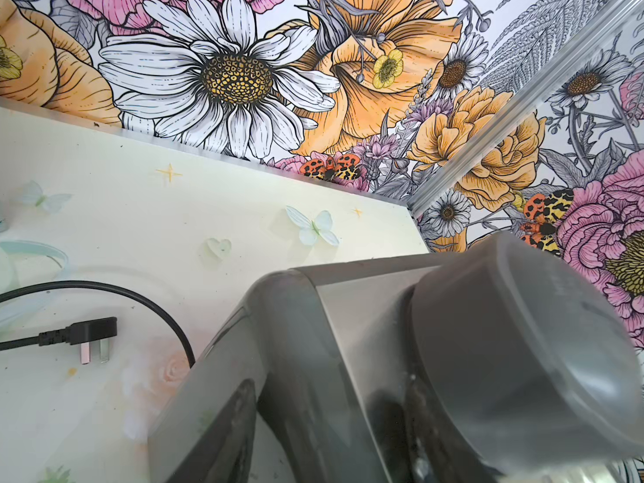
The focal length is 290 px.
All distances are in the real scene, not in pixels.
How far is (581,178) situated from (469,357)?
26.40 inches

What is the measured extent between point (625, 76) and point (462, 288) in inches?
28.29

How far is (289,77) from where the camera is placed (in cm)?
47.6

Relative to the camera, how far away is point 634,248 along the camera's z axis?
482 millimetres

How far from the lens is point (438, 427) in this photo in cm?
7.3

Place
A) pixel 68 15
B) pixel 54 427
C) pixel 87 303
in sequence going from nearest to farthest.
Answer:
1. pixel 54 427
2. pixel 87 303
3. pixel 68 15

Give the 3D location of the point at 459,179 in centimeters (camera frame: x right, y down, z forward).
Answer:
(37.0, -15.7, 76.6)

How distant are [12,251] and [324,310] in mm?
364

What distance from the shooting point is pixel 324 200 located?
2.057 feet

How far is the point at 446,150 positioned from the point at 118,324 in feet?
2.402

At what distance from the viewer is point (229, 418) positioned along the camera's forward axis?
7.9 cm

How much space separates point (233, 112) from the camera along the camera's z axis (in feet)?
1.641

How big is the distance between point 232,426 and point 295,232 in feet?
1.493

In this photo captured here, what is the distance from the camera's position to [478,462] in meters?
0.064

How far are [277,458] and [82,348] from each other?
27.8cm

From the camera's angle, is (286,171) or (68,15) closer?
(68,15)

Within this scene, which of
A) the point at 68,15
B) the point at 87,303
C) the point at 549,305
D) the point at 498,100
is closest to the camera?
the point at 549,305

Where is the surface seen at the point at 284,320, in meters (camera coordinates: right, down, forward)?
(-0.012, 0.024, 0.100)

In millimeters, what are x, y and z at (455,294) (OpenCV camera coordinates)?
(46, 17, 99)

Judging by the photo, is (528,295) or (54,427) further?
(54,427)

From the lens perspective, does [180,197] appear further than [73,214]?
Yes

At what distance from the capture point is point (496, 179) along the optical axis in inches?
27.06

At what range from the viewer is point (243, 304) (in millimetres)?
116
